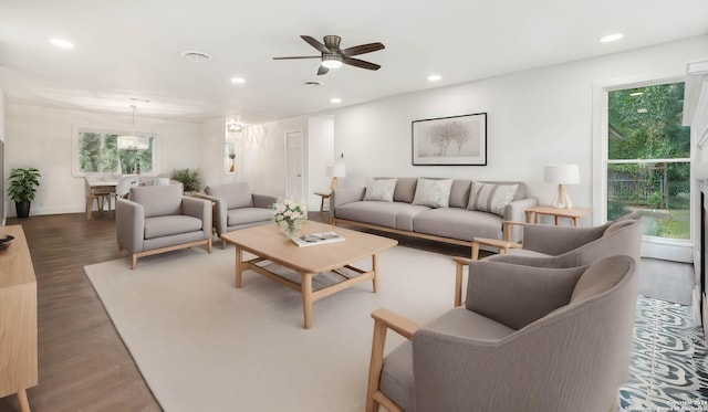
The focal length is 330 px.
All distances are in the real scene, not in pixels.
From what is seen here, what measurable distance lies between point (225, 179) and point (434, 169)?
19.3 ft

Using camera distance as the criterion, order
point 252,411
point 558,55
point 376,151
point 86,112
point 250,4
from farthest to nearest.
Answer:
1. point 86,112
2. point 376,151
3. point 558,55
4. point 250,4
5. point 252,411

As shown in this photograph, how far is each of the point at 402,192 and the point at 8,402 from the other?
4687 millimetres

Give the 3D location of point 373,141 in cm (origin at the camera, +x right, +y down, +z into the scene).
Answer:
(37, -122, 631)

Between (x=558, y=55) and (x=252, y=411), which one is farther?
(x=558, y=55)

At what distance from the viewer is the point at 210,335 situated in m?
2.19

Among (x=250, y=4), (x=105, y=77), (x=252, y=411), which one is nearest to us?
(x=252, y=411)

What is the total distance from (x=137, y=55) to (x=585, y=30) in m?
4.71

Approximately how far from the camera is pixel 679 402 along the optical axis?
155 centimetres

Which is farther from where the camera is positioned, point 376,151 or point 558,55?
point 376,151

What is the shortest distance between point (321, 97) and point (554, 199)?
13.5 feet

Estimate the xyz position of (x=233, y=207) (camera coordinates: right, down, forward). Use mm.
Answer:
(-1805, 17, 5012)

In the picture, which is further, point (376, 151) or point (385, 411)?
point (376, 151)

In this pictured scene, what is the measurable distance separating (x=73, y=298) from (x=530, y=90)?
5.43 m

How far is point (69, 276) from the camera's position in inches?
129

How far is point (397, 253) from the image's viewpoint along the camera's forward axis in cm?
416

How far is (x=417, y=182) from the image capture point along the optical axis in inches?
207

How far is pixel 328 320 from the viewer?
2389 millimetres

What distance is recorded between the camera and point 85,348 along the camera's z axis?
2012 millimetres

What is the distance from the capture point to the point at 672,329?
7.20 ft

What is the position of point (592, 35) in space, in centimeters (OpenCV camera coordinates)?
(234, -167, 327)

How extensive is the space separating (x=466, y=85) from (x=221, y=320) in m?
4.55

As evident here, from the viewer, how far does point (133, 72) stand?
4445 millimetres
